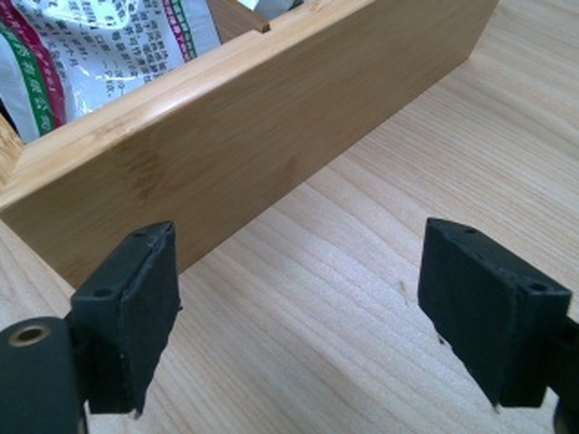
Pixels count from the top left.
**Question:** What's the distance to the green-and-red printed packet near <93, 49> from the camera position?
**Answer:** About 0.11m

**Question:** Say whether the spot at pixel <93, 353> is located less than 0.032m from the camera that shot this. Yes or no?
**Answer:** No

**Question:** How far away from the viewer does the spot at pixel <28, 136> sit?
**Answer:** About 0.10m

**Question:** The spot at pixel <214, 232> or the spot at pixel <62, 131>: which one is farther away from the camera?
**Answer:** The spot at pixel <214, 232>

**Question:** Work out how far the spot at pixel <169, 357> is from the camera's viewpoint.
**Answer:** About 0.13m

